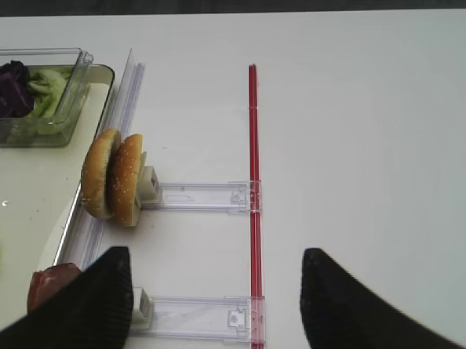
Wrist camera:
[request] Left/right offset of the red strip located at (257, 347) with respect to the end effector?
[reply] 1.4 in to the right.
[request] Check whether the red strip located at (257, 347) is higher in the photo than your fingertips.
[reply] No.
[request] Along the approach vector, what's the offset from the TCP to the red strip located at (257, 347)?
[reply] Around 5.7 in.
